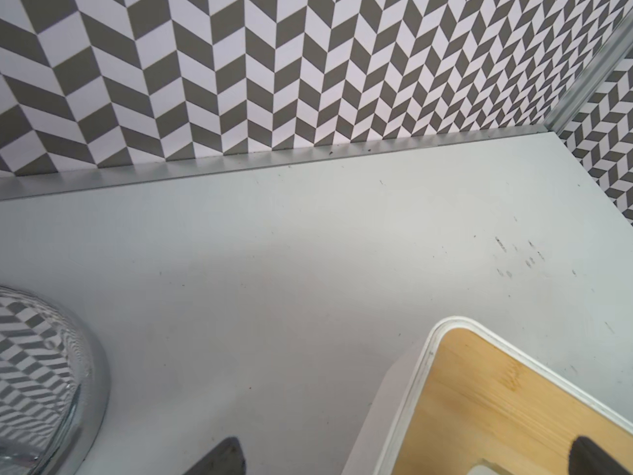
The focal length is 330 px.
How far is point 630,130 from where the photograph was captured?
495mm

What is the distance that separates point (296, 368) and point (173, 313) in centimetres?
10.2

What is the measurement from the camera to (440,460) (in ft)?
0.340

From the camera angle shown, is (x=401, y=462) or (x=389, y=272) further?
(x=389, y=272)

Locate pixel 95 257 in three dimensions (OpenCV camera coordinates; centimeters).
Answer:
(-16.3, 1.6, 29.6)

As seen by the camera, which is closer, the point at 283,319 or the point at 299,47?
the point at 283,319

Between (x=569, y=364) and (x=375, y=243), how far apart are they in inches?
9.75

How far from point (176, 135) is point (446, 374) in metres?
0.317

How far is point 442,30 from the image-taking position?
0.361m

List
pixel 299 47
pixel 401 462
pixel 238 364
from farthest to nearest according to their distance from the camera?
pixel 299 47 > pixel 238 364 > pixel 401 462

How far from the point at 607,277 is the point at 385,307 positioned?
1.162 ft

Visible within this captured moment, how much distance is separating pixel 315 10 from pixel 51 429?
0.331 metres

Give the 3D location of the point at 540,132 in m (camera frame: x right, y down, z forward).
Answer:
(0.433, -0.193, 0.568)

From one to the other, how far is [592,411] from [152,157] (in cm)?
38.2

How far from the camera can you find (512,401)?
0.117 meters

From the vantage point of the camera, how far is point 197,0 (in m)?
0.271

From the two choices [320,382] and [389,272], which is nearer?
[320,382]

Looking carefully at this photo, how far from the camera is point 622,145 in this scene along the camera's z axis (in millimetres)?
511

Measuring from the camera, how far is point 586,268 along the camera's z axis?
0.392m

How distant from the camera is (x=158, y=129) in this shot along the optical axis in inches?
13.23

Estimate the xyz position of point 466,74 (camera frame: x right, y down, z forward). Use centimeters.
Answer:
(20.6, -20.9, 42.5)

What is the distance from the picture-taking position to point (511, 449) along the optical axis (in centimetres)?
10.8

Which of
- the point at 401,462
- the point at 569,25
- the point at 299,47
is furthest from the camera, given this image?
the point at 569,25
